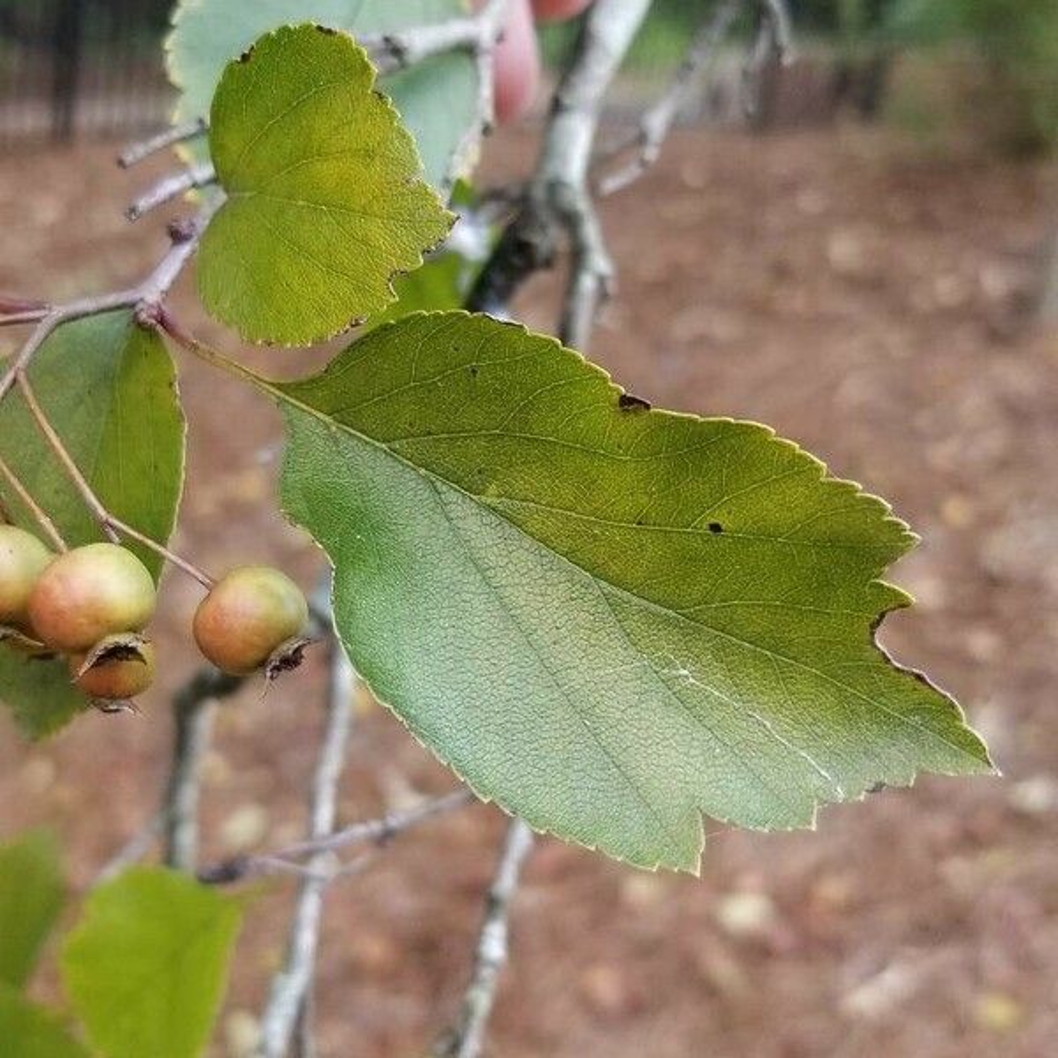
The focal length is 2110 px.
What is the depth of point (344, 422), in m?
0.165
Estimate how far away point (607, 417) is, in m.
0.159
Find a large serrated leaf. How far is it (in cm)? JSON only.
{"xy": [605, 593], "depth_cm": 16.1}
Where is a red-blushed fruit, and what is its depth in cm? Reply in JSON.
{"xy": [90, 596], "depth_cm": 15.1}
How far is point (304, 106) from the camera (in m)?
0.157
